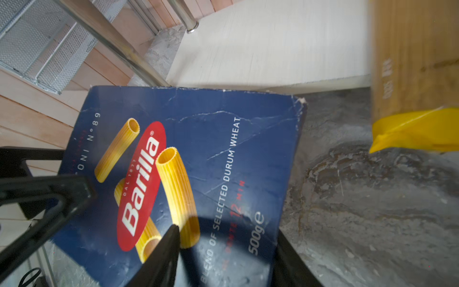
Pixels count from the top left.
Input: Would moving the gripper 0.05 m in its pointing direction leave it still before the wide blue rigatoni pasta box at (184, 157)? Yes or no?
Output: No
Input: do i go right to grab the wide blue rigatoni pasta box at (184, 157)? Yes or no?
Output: No
